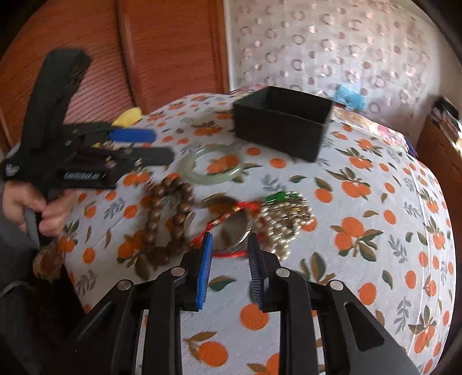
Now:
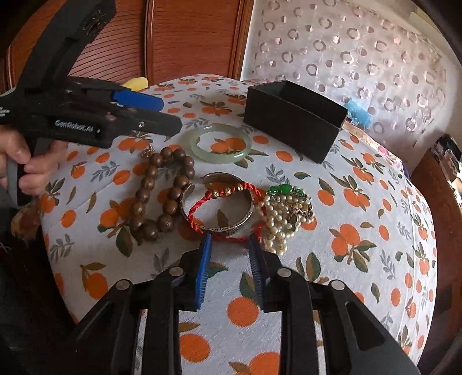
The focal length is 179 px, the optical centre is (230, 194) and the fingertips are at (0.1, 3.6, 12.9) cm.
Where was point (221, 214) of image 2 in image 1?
[223, 233]
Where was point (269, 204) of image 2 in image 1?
[267, 214]
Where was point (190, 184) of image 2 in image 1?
[191, 210]
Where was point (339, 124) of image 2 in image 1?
[323, 120]
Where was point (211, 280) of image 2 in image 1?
[222, 291]
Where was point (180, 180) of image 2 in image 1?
[182, 207]
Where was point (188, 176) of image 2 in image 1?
[189, 202]
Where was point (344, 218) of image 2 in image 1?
[344, 212]
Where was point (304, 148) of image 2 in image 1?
[296, 151]
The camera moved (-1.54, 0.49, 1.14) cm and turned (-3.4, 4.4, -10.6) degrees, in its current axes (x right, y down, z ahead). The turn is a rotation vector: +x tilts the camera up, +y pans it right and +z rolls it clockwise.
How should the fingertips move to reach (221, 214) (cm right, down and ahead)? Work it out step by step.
Match in image 1: (223, 233)
Lens distortion: small
Without the rotation = (223, 233) rotated by (3.4, -4.4, 10.6) degrees = (203, 219)
Shift in x = 203 - 221 = -18 px
Pixels from centre = 203 - 230 = -27 px
Depth = (focal length × move right - pixels from centre × move ahead) / shift = (179 × (-1.54) - (-27) × 1.14) / (-18) = (-275.66 - (-30.78)) / (-18) = -244.88 / (-18) = 13.6 cm
Right of the camera = (x - centre x) × depth / focal length = (221 - 230) × 13.6 / 179 = -0.7 cm
Down from the camera = (y - centre y) × depth / focal length = (214 - 194) × 13.6 / 179 = 1.5 cm
Offset = (right, down, depth) - fingertips = (-0.7, 1.5, 13.6) - (0.1, 3.6, 12.9) = (-0.8, -2.1, 0.7) cm
Between the fingers? no
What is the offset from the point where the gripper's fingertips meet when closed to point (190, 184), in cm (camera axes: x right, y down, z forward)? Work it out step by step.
Match in image 1: (191, 210)
Lens distortion: too large to triangulate
Depth by eye ≈ 15.1 cm
Right of the camera = (x - centre x) × depth / focal length = (190 - 230) × 15.1 / 179 = -3.4 cm
Down from the camera = (y - centre y) × depth / focal length = (184 - 194) × 15.1 / 179 = -0.8 cm
Offset = (right, down, depth) - fingertips = (-3.4, -0.8, 15.1) - (0.1, 3.6, 12.9) = (-3.5, -4.4, 2.2) cm
Between the fingers? no
